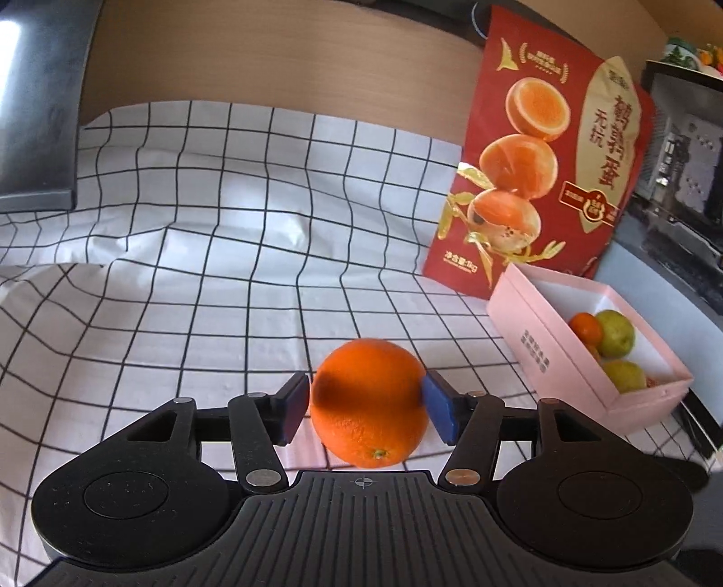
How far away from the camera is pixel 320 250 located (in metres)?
0.34

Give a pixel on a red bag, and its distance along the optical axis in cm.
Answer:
(542, 176), 31.5 cm

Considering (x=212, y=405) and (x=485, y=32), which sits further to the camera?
(x=485, y=32)

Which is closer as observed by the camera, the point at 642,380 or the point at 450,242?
the point at 642,380

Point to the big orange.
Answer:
(369, 402)

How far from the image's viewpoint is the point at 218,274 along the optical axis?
29.8 centimetres

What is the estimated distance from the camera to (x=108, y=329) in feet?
0.72

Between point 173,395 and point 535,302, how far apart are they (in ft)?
1.03

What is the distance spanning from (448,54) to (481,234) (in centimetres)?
22.5

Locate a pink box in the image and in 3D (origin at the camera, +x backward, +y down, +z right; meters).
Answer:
[538,334], at (-0.284, 0.035, 0.164)

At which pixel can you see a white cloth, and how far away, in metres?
(190, 253), 0.283 metres

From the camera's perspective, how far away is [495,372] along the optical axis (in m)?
0.29

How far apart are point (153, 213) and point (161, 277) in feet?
0.24

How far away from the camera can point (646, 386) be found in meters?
0.22

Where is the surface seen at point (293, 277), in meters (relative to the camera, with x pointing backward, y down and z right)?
(-0.334, -0.019, -0.069)

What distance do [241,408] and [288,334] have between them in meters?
0.19

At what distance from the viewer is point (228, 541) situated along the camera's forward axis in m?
0.04

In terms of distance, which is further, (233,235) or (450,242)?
(450,242)

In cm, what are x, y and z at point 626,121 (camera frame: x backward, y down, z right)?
(-28.5, -22.3, 33.7)

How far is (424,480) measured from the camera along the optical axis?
0.195 feet

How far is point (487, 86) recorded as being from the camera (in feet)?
0.94
